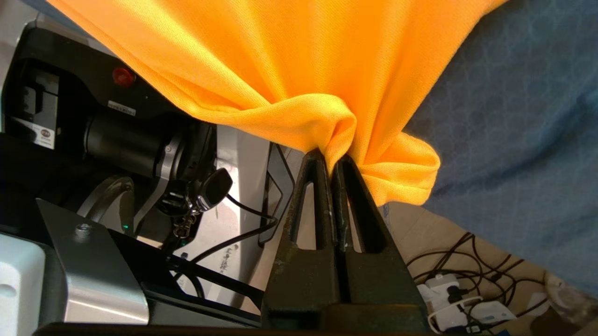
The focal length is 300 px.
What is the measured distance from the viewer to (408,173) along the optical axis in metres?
0.130

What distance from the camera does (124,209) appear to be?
364 mm

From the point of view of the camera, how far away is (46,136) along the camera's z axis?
1.744ft

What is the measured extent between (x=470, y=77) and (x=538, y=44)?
0.075 ft

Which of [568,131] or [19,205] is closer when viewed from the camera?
[568,131]

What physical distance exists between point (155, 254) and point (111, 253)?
1.25 inches

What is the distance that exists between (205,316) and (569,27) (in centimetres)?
24.7

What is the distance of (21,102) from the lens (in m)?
0.502

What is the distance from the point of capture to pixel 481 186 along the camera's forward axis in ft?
0.498

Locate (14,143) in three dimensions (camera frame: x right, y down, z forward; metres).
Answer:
(-0.301, -0.029, 0.312)

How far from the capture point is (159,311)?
8.25 inches

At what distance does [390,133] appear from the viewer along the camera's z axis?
12.2cm

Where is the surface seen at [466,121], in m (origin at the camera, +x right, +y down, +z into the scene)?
(0.073, -0.022, 0.132)

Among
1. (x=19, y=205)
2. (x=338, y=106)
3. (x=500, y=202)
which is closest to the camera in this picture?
(x=338, y=106)

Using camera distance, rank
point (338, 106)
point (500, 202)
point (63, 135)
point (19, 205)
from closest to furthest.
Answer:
1. point (338, 106)
2. point (500, 202)
3. point (19, 205)
4. point (63, 135)

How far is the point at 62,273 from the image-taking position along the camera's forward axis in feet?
0.687

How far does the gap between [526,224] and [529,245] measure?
2.3 centimetres

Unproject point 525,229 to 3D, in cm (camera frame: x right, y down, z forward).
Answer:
(12.4, 3.3, 16.5)

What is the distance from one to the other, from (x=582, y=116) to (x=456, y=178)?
0.178ft

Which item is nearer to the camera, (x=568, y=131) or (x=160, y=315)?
(x=568, y=131)

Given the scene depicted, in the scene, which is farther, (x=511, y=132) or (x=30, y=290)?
(x=30, y=290)

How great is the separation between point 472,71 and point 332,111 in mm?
60

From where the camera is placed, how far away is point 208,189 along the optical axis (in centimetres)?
33.7
